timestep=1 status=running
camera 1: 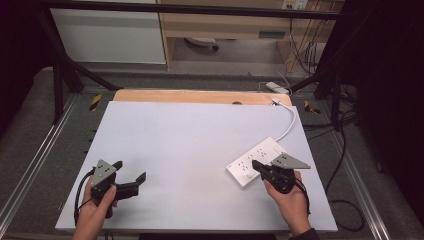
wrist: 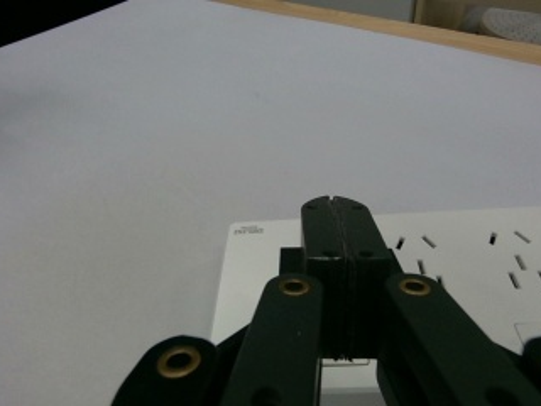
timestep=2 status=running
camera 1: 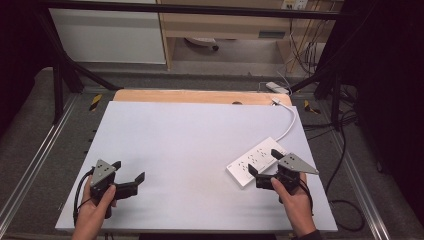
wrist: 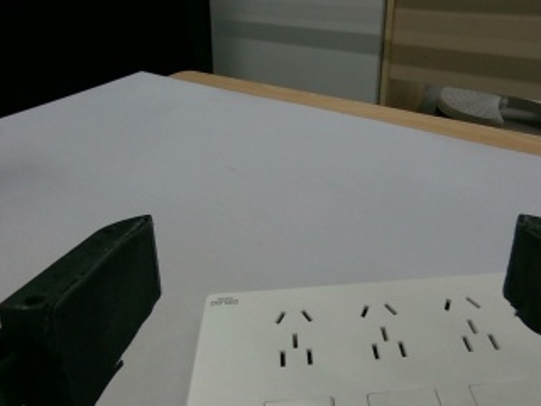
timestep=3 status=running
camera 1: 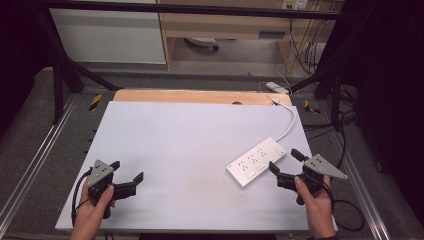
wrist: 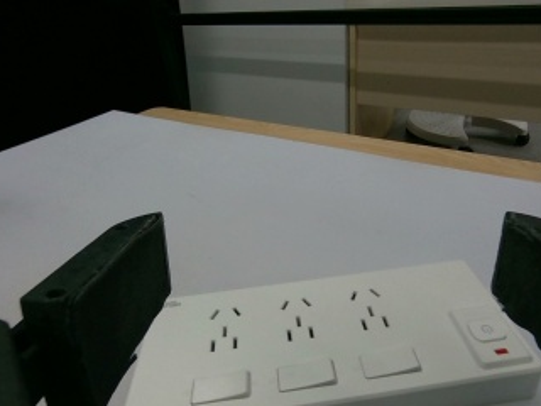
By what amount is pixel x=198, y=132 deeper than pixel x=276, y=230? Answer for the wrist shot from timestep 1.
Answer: roughly 4.6 inches
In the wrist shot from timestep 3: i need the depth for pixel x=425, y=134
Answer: roughly 69.3 inches
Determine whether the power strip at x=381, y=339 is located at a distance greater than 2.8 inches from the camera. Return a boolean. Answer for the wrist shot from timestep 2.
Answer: true
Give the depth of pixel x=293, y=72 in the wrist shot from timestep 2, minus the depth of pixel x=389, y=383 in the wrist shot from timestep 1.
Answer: 61.4 inches
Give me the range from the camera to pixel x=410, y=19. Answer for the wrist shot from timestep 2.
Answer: roughly 50.3 inches
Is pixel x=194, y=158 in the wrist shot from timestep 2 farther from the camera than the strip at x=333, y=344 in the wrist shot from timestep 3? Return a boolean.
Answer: true
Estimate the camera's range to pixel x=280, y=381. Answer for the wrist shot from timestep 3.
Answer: roughly 7.2 inches
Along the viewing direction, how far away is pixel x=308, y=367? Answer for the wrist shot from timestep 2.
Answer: roughly 6.5 inches
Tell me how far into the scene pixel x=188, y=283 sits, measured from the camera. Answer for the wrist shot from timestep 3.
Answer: roughly 11.4 inches
